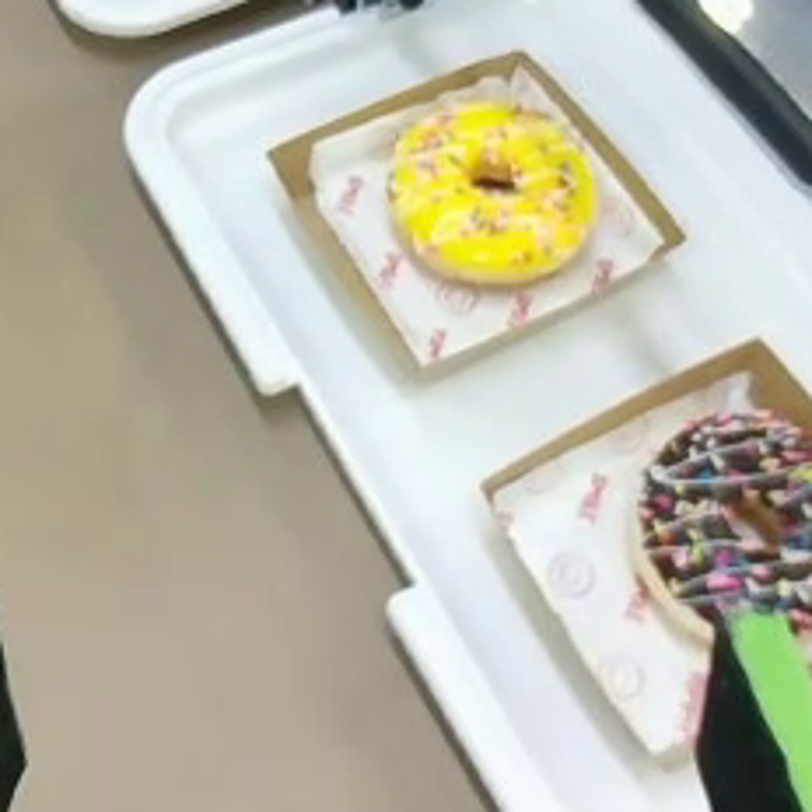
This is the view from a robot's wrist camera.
Relative to the sprinkled donut located at x=754, y=516, the yellow donut located at x=488, y=176 is on the left in the image.
Sliding the sprinkled donut located at x=754, y=516 over to the yellow donut located at x=488, y=176 would move it in the image in this vertical direction: up.
